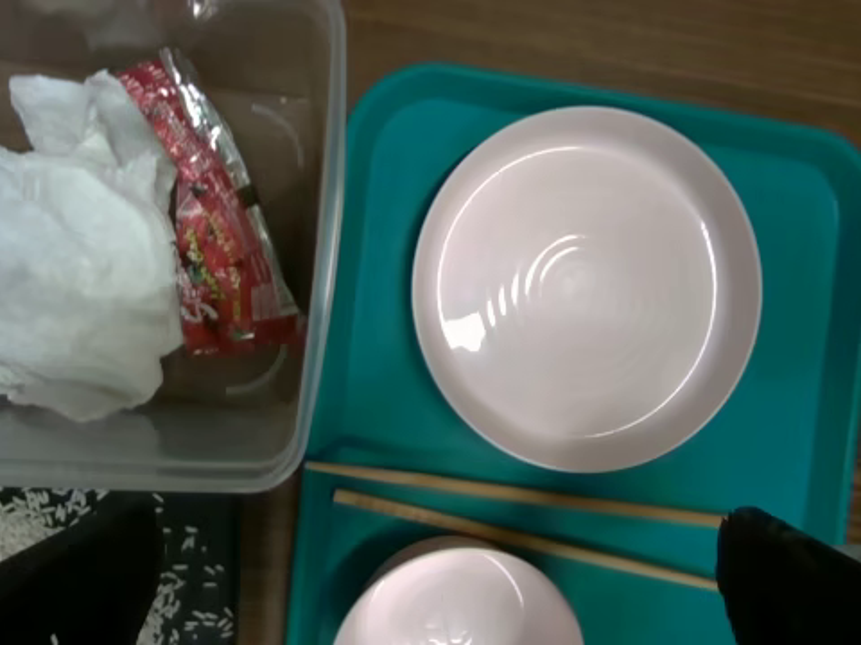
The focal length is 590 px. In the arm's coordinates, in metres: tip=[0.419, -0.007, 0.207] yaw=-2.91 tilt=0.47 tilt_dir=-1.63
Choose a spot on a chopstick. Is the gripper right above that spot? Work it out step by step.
Chopstick: pixel (479, 490)
Where the gripper would land: (381, 386)
Error right in the picture: about 0.053 m
Error up in the picture: about -0.055 m
Picture right, in the arm's axes = (cos(yaw), sin(yaw)) = (cos(-2.91), sin(-2.91)) = (-0.973, -0.230)
Picture up, in the arm's axes = (-sin(yaw), cos(yaw)) = (0.230, -0.973)
Move = error right * picture right + error up * picture up = 0.053 * (-0.973, -0.230) + (-0.055) * (0.230, -0.973) = (-0.064, 0.041) m
Goal = tip + move = (0.419, -0.007) + (-0.064, 0.041) = (0.355, 0.034) m
Distance to move = sqrt((-0.064)^2 + 0.041^2) = 0.076 m
Lined up (within 0.02 m)? 0.076 >= 0.02, so no
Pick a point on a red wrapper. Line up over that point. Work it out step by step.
Red wrapper: pixel (239, 312)
Where the gripper would land: (381, 386)
Error right in the picture: about -0.069 m
Error up in the picture: about 0.038 m
Picture right, in the arm's axes = (cos(yaw), sin(yaw)) = (cos(-2.91), sin(-2.91)) = (-0.973, -0.230)
Picture up, in the arm's axes = (-sin(yaw), cos(yaw)) = (0.230, -0.973)
Move = error right * picture right + error up * picture up = -0.069 * (-0.973, -0.230) + 0.038 * (0.230, -0.973) = (0.076, -0.021) m
Goal = tip + move = (0.419, -0.007) + (0.076, -0.021) = (0.495, -0.028) m
Distance to move = sqrt(0.076^2 + (-0.021)^2) = 0.079 m
Lined up already (within 0.02 m)? 0.079 >= 0.02, so no
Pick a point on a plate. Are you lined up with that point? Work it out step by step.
Plate: pixel (587, 260)
Where the gripper would land: (381, 386)
Error right in the picture: about 0.111 m
Error up in the picture: about 0.068 m
Picture right, in the arm's axes = (cos(yaw), sin(yaw)) = (cos(-2.91), sin(-2.91)) = (-0.973, -0.230)
Picture up, in the arm's axes = (-sin(yaw), cos(yaw)) = (0.230, -0.973)
Move = error right * picture right + error up * picture up = 0.111 * (-0.973, -0.230) + 0.068 * (0.230, -0.973) = (-0.092, -0.092) m
Goal = tip + move = (0.419, -0.007) + (-0.092, -0.092) = (0.327, -0.099) m
Distance to move = sqrt((-0.092)^2 + (-0.092)^2) = 0.130 m
Lined up (within 0.02 m)? 0.130 >= 0.02, so no
